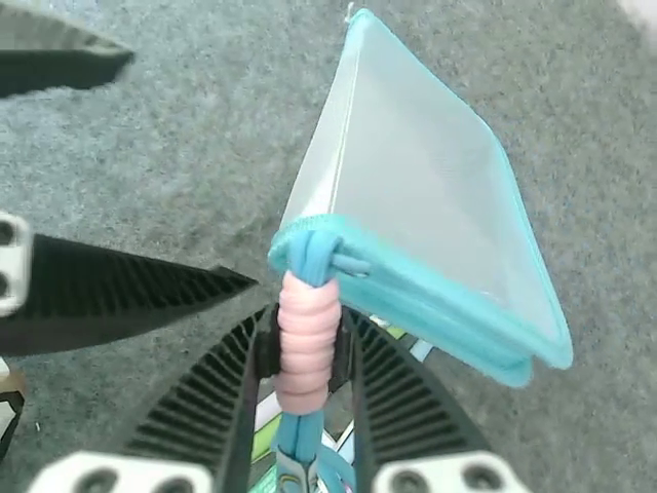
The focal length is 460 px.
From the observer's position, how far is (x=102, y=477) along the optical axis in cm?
7.1

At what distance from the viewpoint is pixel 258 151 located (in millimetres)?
302

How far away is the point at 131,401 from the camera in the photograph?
26.9 centimetres

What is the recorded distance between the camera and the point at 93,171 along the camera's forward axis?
283 millimetres

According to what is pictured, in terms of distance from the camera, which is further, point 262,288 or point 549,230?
point 549,230

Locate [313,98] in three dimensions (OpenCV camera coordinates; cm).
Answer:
(-1.7, -10.1, 31.4)

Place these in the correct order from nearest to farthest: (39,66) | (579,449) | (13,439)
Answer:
(39,66) → (13,439) → (579,449)

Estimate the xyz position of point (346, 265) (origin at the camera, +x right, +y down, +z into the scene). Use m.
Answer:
(0.002, 0.005, 0.130)

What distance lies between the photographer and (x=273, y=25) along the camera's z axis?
31.6cm

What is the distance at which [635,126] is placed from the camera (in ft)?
1.169

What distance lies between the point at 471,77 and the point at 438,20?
0.159 feet

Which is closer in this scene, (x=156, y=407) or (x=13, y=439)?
(x=156, y=407)

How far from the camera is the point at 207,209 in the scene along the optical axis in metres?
0.291

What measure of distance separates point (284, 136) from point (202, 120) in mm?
53

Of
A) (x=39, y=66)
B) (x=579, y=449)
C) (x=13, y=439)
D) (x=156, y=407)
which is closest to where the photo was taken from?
(x=156, y=407)

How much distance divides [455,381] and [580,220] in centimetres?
15.0

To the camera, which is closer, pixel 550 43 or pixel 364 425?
pixel 364 425

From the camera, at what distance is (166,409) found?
0.088 metres

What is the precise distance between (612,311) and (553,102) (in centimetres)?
15.8

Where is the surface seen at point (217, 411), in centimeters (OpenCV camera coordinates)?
(-2.4, 3.2, 9.0)

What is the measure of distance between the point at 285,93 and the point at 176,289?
22.7cm

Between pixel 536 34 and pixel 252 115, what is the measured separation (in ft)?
0.737

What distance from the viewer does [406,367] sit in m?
0.104
